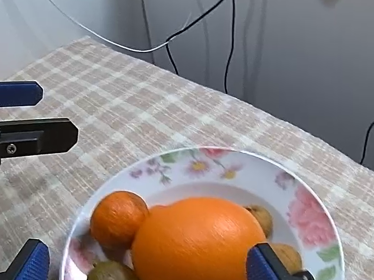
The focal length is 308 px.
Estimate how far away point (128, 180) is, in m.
0.228
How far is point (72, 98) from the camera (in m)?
0.370
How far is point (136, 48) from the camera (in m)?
0.615
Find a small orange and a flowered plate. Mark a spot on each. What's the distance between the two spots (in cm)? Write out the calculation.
Small orange: pixel (118, 219), depth ≈ 17.9 cm
Flowered plate: pixel (307, 219), depth ≈ 18.3 cm
Gap in the image plane ≈ 12.4 cm
Depth gap = 18.3 - 17.9 = 0.4 cm
Distance = √(gap in the image plane² + depth gap²) = √(12.4² + 0.4²) = 12.4 cm
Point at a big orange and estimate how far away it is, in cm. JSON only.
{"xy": [195, 251], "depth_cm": 14.5}
